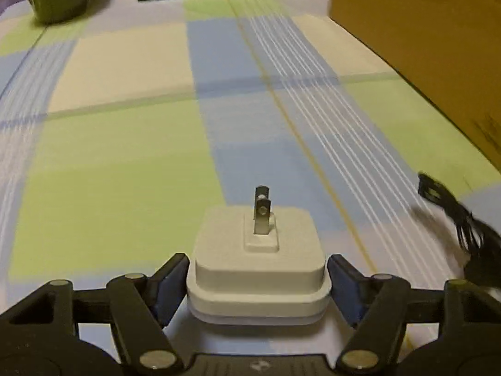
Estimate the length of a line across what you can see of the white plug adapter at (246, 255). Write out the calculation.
True span ≈ 5.4 cm
Edge pixels: (191, 255), (326, 255)
Span in the image = 326 − 191 = 135 px
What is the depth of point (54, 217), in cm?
20.0
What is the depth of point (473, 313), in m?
0.077
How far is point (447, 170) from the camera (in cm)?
25.4
